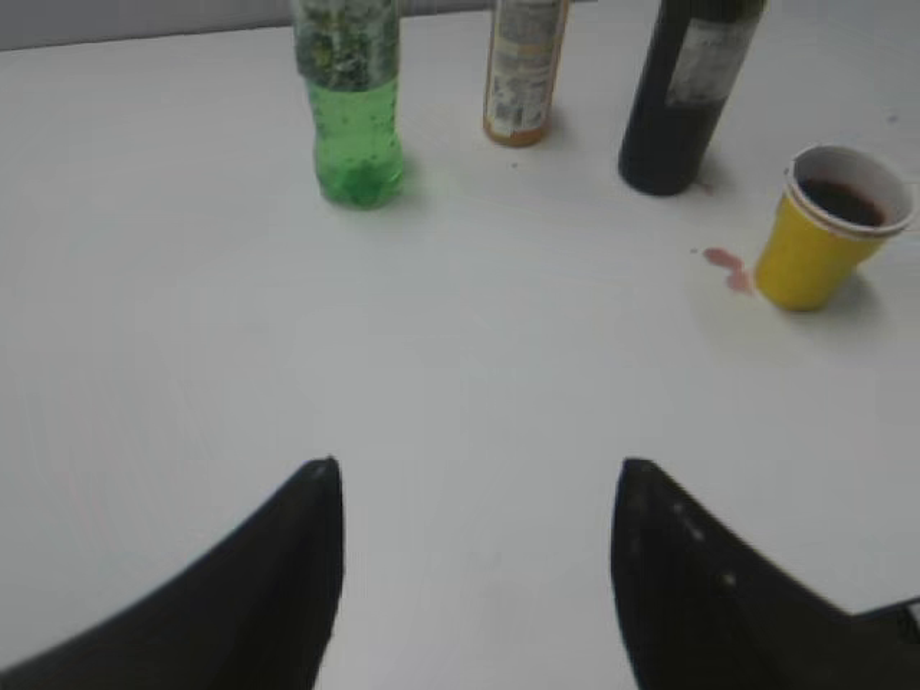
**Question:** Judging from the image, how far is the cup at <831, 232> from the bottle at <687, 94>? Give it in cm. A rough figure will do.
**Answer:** 12 cm.

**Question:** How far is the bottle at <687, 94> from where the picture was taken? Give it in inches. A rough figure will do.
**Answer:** 17 in.

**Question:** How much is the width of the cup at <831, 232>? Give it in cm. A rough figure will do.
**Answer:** 6 cm.

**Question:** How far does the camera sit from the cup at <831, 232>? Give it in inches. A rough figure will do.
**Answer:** 15 in.

